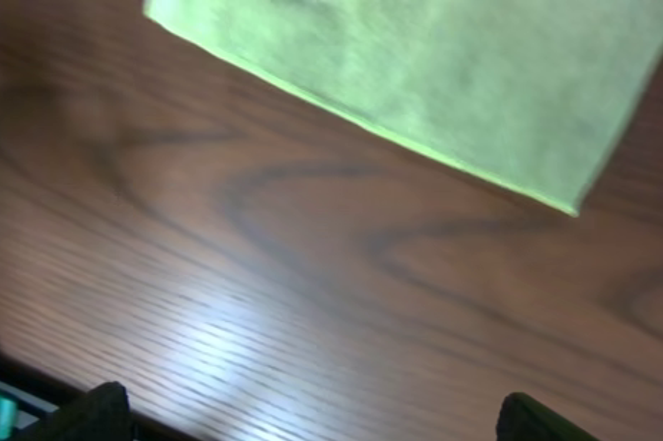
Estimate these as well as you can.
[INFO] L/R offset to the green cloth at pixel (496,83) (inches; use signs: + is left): -4
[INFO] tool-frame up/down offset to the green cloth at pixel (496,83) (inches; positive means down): -2
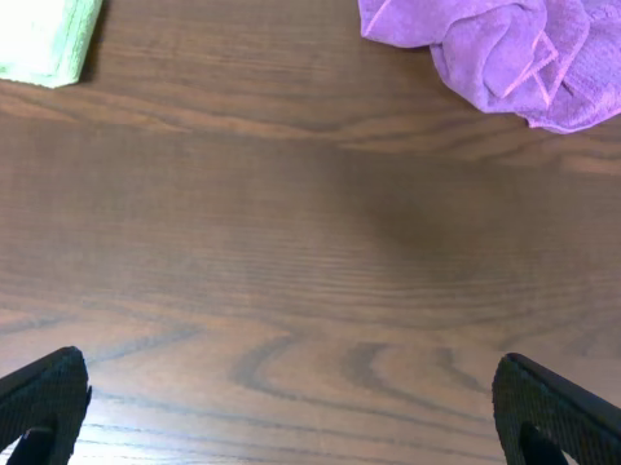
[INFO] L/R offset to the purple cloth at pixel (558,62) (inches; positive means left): -10
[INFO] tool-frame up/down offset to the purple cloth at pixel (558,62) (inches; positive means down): -2
